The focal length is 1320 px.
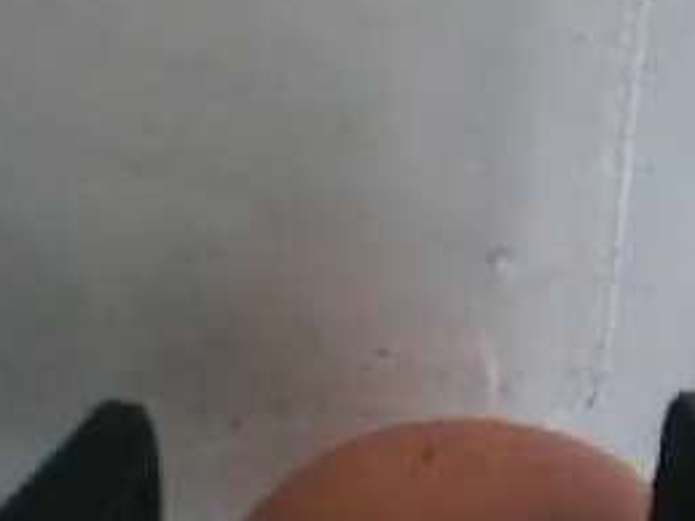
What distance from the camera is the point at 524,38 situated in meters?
0.14

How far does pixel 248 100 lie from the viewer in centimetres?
12.9

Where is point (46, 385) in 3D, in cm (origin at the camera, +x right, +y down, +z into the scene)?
(-3.0, 1.2, 13.5)

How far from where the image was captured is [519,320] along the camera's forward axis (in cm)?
15.9

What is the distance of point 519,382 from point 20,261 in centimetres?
6.5

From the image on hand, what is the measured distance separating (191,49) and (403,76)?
0.02m

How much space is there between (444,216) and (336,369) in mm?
21

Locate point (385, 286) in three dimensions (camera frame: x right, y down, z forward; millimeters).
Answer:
(4, 3, 148)

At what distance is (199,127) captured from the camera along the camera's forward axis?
0.13 m

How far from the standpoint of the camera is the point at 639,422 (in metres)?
0.18

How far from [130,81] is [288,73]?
0.02 meters

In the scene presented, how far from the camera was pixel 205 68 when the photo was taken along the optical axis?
0.12m

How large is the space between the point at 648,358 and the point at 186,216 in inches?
2.74

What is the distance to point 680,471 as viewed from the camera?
0.360 ft

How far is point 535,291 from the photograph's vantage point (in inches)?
6.20

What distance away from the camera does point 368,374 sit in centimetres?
15.3

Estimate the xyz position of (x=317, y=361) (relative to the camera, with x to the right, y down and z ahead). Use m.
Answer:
(-0.003, 0.011, 0.149)

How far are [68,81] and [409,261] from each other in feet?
0.15
